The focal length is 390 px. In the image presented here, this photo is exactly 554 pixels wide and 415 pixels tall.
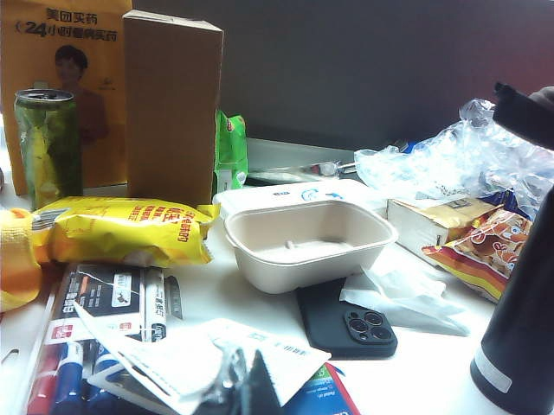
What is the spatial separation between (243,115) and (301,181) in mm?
187

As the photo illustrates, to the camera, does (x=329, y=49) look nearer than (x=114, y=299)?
No

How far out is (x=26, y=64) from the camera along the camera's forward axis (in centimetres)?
45.1

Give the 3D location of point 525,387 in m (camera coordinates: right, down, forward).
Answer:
(0.177, 0.132, 0.290)

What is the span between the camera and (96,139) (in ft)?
1.72

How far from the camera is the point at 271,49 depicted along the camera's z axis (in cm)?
67.2

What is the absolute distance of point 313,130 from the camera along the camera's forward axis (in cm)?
73.8

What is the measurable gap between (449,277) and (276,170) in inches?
12.31

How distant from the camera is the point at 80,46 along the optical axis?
18.45 inches

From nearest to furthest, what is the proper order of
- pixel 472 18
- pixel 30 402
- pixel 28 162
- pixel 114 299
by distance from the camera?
pixel 30 402 < pixel 114 299 < pixel 28 162 < pixel 472 18

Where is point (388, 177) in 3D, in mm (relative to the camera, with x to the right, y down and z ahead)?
(138, -41, 522)

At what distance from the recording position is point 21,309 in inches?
13.17

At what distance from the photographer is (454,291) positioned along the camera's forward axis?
0.45 m

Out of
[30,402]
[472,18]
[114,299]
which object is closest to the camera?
[30,402]

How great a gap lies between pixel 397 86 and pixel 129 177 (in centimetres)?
50.4

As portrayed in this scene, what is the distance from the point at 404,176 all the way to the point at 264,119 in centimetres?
30.9

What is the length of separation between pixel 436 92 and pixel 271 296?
52.3 centimetres

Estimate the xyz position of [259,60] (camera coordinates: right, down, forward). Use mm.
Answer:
(-43, -256, 678)

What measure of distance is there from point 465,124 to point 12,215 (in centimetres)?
53.5

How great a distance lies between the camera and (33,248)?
0.33m

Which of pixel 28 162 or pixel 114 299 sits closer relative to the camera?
pixel 114 299

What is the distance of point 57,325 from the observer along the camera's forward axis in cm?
28.3

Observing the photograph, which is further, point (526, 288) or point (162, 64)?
point (162, 64)
